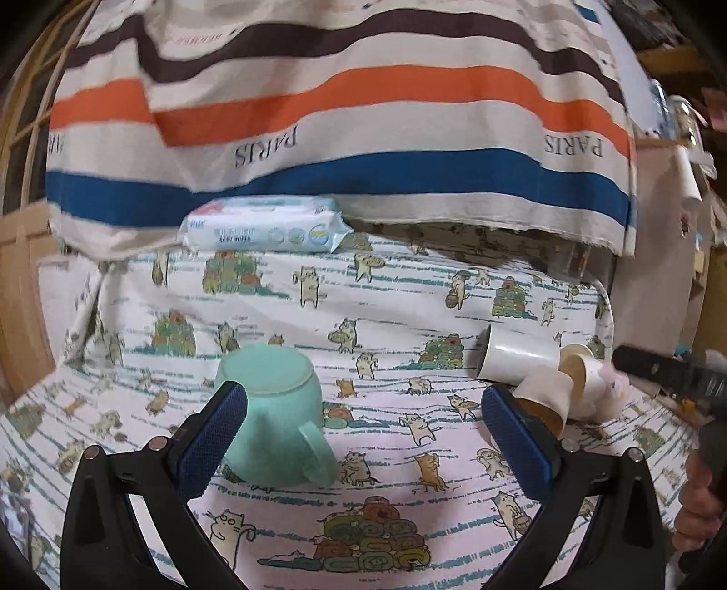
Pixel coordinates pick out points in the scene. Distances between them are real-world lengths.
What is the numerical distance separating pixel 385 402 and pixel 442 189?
0.297m

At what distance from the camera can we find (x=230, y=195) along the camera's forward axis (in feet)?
1.255

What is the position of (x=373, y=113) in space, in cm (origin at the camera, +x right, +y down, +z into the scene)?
(1.6, -26.5, 32.6)

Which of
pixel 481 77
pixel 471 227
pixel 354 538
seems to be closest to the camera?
pixel 354 538

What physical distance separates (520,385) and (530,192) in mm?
272

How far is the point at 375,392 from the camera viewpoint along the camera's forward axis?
32.2 cm

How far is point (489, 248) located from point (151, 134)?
0.608 metres

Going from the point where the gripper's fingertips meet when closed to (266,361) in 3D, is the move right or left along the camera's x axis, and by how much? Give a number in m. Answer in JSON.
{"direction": "left", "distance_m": 0.071}

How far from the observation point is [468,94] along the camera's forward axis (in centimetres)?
29.6

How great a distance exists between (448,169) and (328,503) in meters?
0.412

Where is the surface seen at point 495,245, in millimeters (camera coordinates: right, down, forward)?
(280, -121, 528)

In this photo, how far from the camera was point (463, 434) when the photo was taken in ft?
0.846

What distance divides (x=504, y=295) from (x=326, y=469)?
0.345 meters

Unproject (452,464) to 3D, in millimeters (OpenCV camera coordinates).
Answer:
(82, 147, 214)

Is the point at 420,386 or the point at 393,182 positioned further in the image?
the point at 393,182

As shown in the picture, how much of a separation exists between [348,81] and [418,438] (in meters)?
0.463

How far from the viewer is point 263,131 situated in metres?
0.349

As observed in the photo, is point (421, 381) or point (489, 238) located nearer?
point (421, 381)

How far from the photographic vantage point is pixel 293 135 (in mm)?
346

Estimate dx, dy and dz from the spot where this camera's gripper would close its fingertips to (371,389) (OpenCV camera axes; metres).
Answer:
(0.012, 0.070, 0.199)

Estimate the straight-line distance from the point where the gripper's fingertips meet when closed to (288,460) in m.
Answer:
0.101

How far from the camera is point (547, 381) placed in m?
0.236

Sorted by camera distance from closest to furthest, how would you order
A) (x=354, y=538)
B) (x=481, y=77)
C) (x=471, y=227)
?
(x=354, y=538) < (x=481, y=77) < (x=471, y=227)

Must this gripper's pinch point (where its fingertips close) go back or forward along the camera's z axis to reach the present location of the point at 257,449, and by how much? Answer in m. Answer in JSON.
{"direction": "forward", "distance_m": 0.034}

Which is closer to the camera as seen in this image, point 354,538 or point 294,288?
point 354,538

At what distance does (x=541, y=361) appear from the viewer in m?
0.315

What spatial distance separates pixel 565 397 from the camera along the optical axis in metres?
0.211
